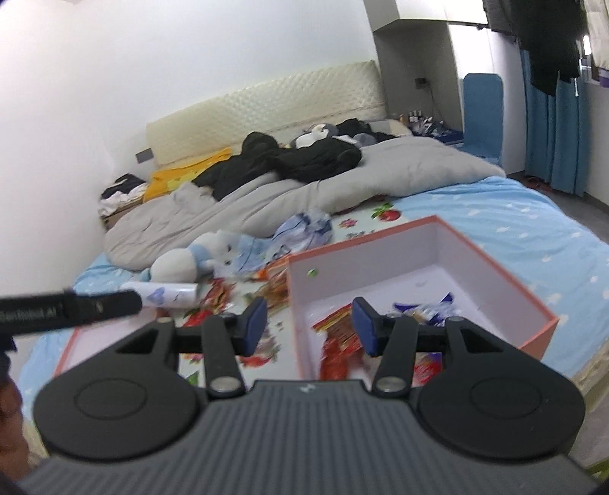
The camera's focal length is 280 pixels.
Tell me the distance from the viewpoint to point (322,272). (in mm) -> I'd say 530mm.
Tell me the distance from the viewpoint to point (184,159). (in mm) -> I'd say 1954mm.
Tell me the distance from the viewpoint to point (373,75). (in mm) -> I'd say 1832mm.
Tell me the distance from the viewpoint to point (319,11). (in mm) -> I'd say 1622mm.
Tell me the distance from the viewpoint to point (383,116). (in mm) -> I'd say 1960mm.
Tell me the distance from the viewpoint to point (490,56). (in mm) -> I'd say 1396mm.
